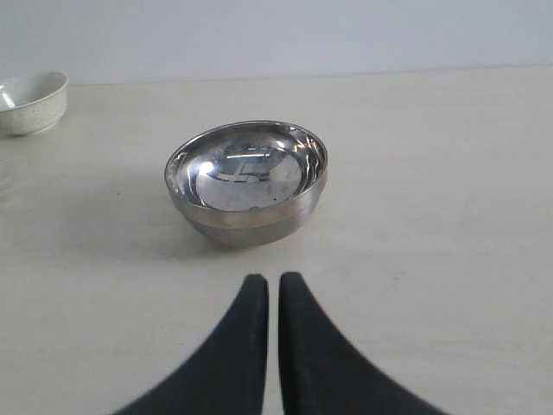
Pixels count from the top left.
The fingertips would draw even with the smooth bowl at (246, 181) after a forward move of 273 millimeters.
Horizontally, the smooth bowl at (246, 181) is offset from the gripper to the left.
